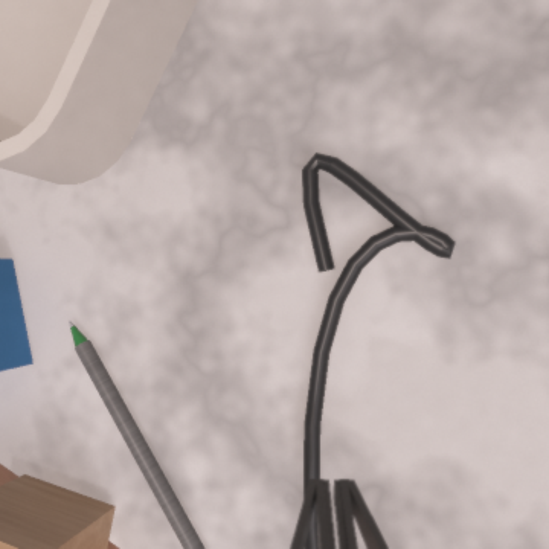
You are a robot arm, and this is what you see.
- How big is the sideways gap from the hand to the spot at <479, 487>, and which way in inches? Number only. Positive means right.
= +2.3
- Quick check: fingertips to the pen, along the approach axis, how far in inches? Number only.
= 3.2
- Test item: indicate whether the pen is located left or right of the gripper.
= left
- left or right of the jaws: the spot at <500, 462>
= right
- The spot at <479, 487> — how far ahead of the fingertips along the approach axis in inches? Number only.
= 2.2
